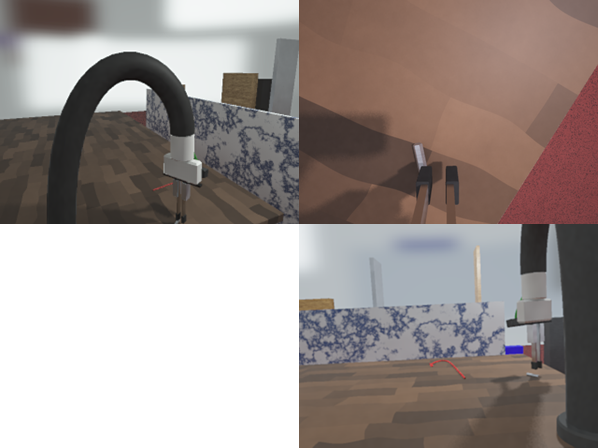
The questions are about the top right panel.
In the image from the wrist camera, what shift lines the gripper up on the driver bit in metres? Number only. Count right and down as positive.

[-0.016, -0.010]

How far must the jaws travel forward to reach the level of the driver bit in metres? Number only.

0.013

